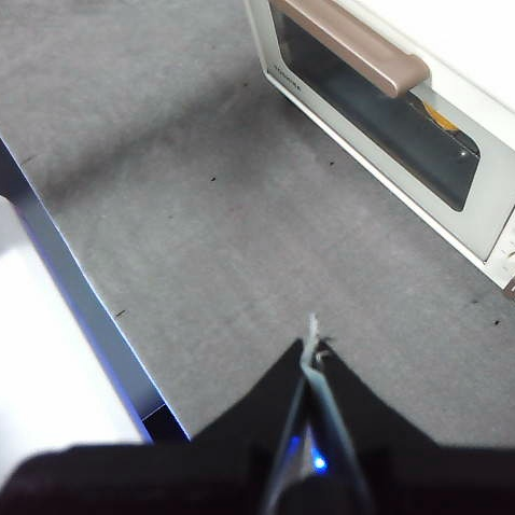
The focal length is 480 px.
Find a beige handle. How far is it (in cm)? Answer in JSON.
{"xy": [394, 70], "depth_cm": 27.8}
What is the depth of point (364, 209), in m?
0.459
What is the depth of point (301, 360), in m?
0.113
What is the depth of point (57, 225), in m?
0.483
